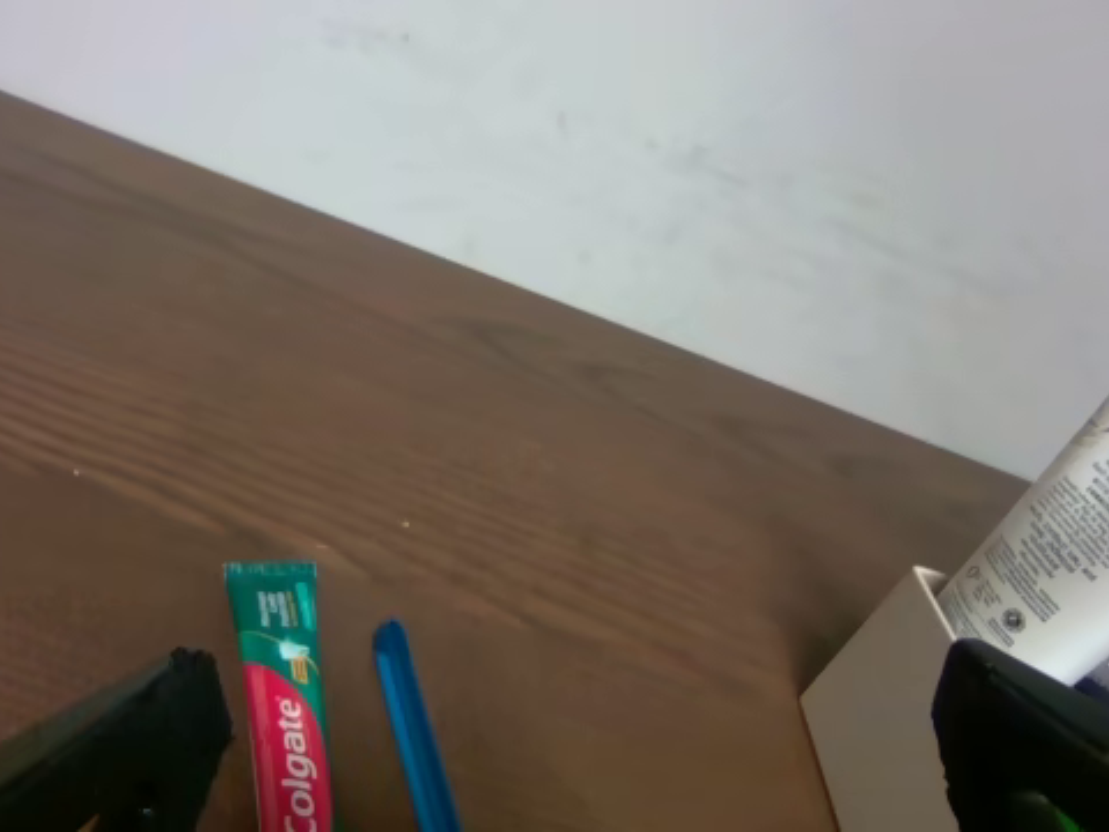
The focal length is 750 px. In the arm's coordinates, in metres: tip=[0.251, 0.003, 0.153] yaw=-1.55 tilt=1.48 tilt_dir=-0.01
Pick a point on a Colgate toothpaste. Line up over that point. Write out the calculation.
Colgate toothpaste: at (271, 588)
Spot straight below the gripper: below the image
Gap right in the image ≈ -0.057 m
Gap up in the image ≈ 0.134 m
Image right, in the arm's axes = (cos(yaw), sin(yaw)) = (cos(-1.55), sin(-1.55)) = (0.021, -1.000)
Image up, in the arm's axes = (-sin(yaw), cos(yaw)) = (1.000, 0.021)
Move = gap right × image right + gap up × image up = -0.057 × (0.021, -1.000) + 0.134 × (1.000, 0.021) = (0.133, 0.060) m
New position = tip + move = (0.251, 0.003) + (0.133, 0.060) = (0.384, 0.063) m
Length of the move = √(0.133² + 0.060²) = 0.146 m
Lined up to begin with (within 0.02 m)? 0.146 ≥ 0.02, so no
